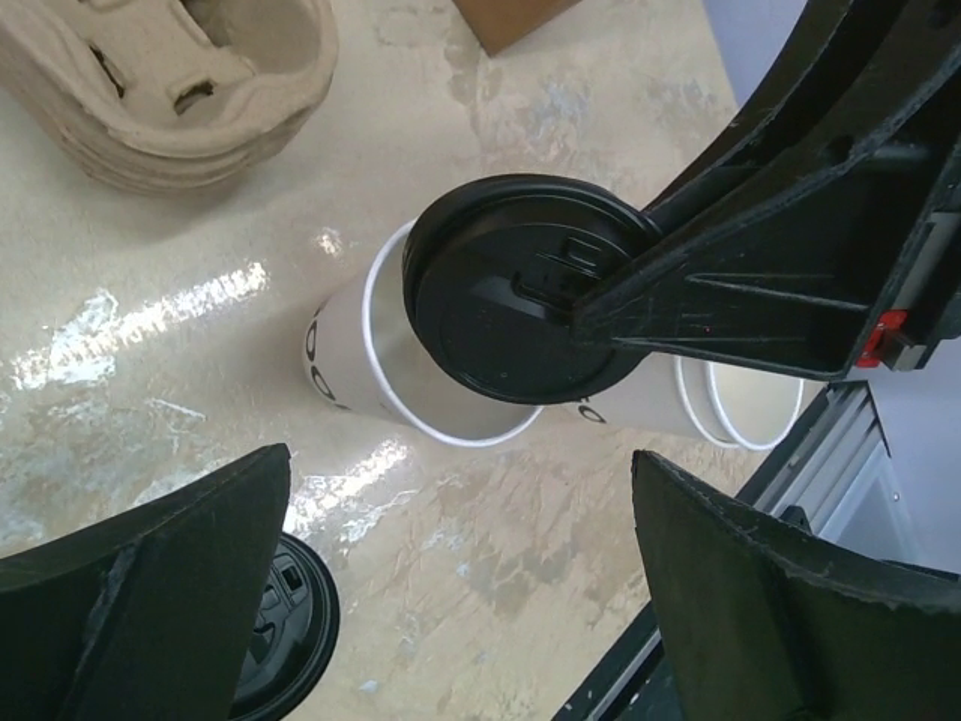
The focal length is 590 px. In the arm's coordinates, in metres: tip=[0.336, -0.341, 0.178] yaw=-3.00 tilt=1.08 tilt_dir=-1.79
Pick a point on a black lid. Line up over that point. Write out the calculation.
Black lid: at (502, 256)
Going straight down, the gripper lands at: (283, 452)
Error right in the picture ≈ 0.018 m
Error up in the picture ≈ 0.059 m
Picture right, in the arm's axes = (cos(yaw), sin(yaw)) = (cos(-3.00), sin(-3.00)) = (-0.990, -0.141)
Picture up, in the arm's axes = (-sin(yaw), cos(yaw)) = (0.141, -0.990)
Move = error right * picture right + error up * picture up = 0.018 * (-0.990, -0.141) + 0.059 * (0.141, -0.990) = (-0.010, -0.061) m
Target = tip + move = (0.336, -0.341) + (-0.010, -0.061) = (0.326, -0.402) m
Distance to move = sqrt((-0.010)^2 + (-0.061)^2) = 0.062 m
Lined up before the move (within 0.02 m)? 0.062 >= 0.02, so no
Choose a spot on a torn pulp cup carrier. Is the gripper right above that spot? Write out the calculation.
Torn pulp cup carrier: at (165, 96)
Going straight down, the gripper lands at: (283, 452)
Error right in the picture ≈ -0.064 m
Error up in the picture ≈ 0.137 m
Picture right, in the arm's axes = (cos(yaw), sin(yaw)) = (cos(-3.00), sin(-3.00)) = (-0.990, -0.141)
Picture up, in the arm's axes = (-sin(yaw), cos(yaw)) = (0.141, -0.990)
Move = error right * picture right + error up * picture up = -0.064 * (-0.990, -0.141) + 0.137 * (0.141, -0.990) = (0.083, -0.127) m
Target = tip + move = (0.336, -0.341) + (0.083, -0.127) = (0.419, -0.468) m
Distance to move = sqrt(0.083^2 + (-0.127)^2) = 0.152 m
Lined up (within 0.02 m)? 0.152 >= 0.02, so no
